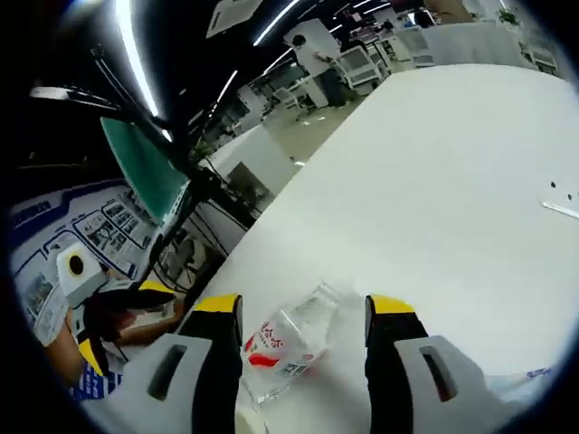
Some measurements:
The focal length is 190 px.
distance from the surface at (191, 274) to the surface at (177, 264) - 0.18 m
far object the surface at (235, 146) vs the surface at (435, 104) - the surface at (235, 146)
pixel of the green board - (145, 166)
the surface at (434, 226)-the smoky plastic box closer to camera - not in the image
